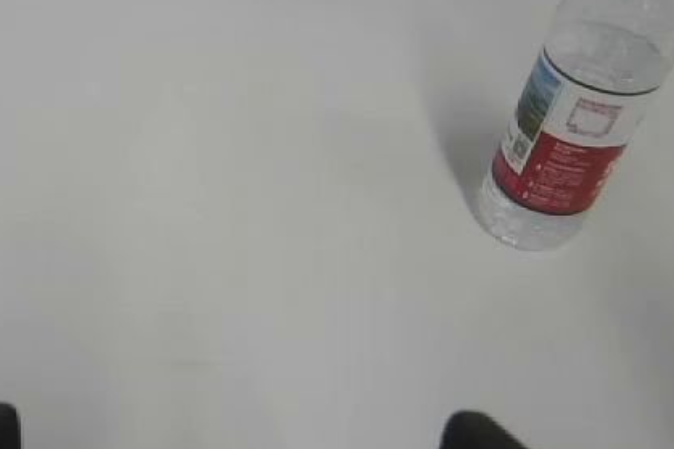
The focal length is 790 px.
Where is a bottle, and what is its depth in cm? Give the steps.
Position in the image: (575, 79)
Edges: (549, 27), (662, 84)
Apparent size = √((662 - 549)² + (84 - 27)²) = 127 px
Physical size ≈ 6.0 cm
Distance from the camera = focal length × physical size / apparent size = 790 × 6.0 / 127 = 37.3 cm
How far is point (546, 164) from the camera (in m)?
0.43
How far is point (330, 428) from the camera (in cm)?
38.9
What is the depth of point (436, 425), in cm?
39.3
